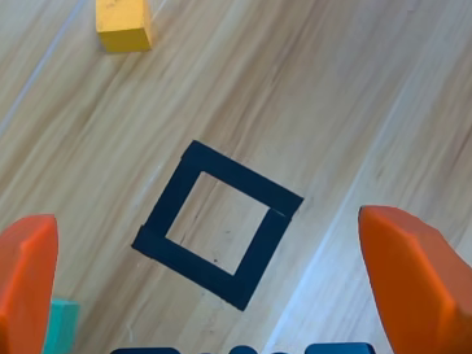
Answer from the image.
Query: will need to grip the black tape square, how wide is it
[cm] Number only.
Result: 10.3
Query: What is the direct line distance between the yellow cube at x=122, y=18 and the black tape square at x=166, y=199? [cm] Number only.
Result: 14.9
